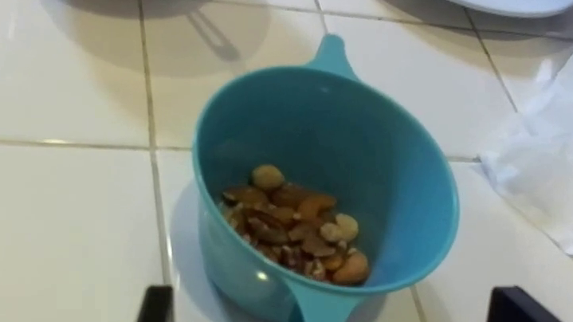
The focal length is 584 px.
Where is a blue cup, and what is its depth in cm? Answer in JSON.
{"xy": [406, 183], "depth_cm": 22.8}
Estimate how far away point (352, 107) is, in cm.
23.3
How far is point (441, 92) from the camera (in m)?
0.343
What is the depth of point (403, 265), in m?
0.210
